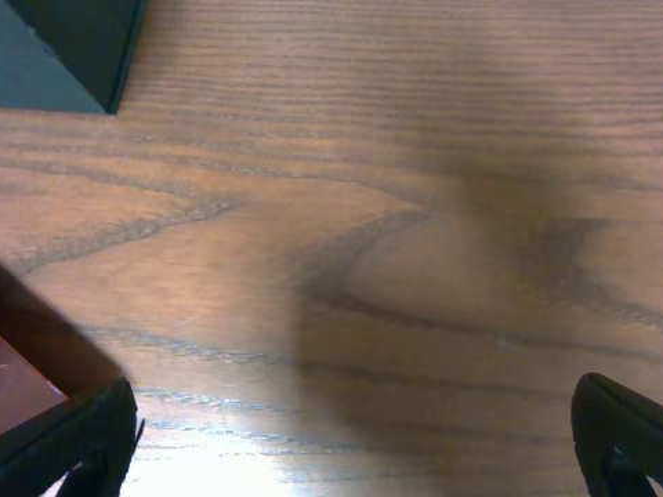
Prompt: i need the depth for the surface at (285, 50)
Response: The camera is 21.8 cm from the surface at (285, 50).

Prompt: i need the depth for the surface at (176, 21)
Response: The camera is 22.5 cm from the surface at (176, 21).

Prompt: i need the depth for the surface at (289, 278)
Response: The camera is 18.7 cm from the surface at (289, 278).

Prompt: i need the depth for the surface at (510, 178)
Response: The camera is 19.6 cm from the surface at (510, 178).

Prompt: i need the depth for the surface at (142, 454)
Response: The camera is 17.0 cm from the surface at (142, 454).

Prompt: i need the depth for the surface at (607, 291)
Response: The camera is 18.1 cm from the surface at (607, 291).

